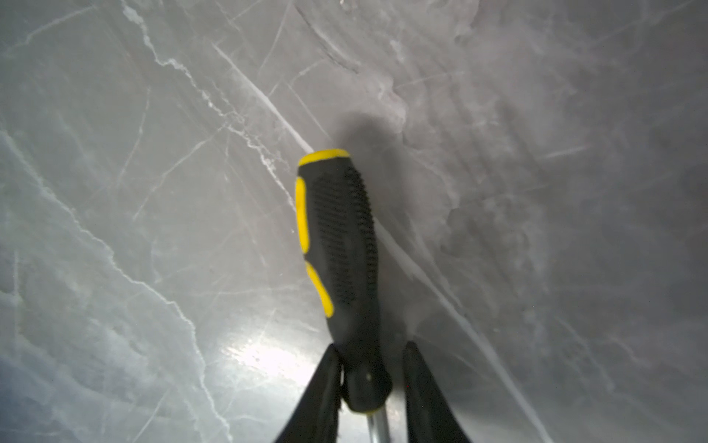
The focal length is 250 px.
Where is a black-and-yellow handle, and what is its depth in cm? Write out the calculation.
Location: (335, 222)
Opposite edges: (315, 286), (377, 276)
Apparent span = √((377 - 315)² + (286 - 276)²) = 63 px
Physical span ≈ 2.1 cm
Depth = focal length × physical span / apparent span = 250 × 2.1 / 63 = 8.3 cm
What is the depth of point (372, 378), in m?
0.086
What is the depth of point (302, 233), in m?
0.084
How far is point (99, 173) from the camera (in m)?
0.112
